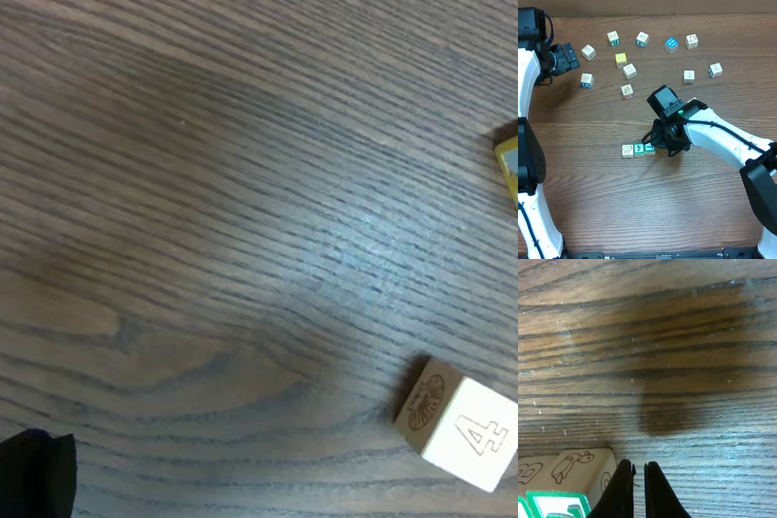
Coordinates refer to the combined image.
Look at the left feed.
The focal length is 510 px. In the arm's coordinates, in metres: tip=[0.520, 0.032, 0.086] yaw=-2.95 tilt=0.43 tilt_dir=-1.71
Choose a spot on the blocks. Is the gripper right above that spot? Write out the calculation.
Blocks: pixel (465, 425)
Going straight down, the gripper lands at: (265, 364)
Offset right in the picture ≈ 0.061 m
Offset up in the picture ≈ -0.015 m
Picture right, in the arm's axes = (cos(yaw), sin(yaw)) = (cos(-2.95), sin(-2.95)) = (-0.982, -0.190)
Picture up, in the arm's axes = (-sin(yaw), cos(yaw)) = (0.190, -0.982)
Move = offset right × picture right + offset up × picture up = 0.061 × (-0.982, -0.190) + (-0.015) × (0.190, -0.982) = (-0.063, 0.003) m
New position = tip + move = (0.520, 0.032) + (-0.063, 0.003) = (0.457, 0.035) m
Distance to move = √((-0.063)² + 0.003²) = 0.063 m
Lined up (within 0.02 m)? 0.063 ≥ 0.02, so no
